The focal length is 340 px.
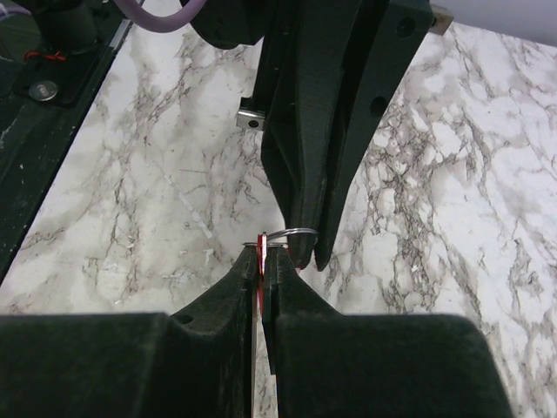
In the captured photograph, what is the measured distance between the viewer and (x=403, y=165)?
0.434m

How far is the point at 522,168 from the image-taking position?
0.465 m

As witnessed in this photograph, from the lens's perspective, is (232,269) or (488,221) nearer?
(232,269)

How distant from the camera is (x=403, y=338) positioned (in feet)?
0.107

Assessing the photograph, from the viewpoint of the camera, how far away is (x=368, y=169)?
423mm

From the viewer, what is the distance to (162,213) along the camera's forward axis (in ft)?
1.176

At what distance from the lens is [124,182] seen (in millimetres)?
368

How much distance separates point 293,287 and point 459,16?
27.48 inches

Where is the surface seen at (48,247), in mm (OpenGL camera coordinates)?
(-223, -36, -326)

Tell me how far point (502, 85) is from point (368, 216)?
1.145 ft

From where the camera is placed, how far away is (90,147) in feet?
1.241

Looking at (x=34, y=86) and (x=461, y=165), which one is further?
(x=461, y=165)

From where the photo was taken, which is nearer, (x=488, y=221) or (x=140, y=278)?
(x=140, y=278)

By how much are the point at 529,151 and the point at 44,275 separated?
61.4 cm

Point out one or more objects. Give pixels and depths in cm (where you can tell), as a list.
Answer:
- red-headed key [261, 254]: 12.9 cm
- ring [293, 232]

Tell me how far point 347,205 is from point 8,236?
34.6 cm

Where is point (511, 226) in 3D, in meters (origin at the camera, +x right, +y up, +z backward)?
(0.286, -0.020, -0.420)

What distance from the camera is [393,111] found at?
47.1cm
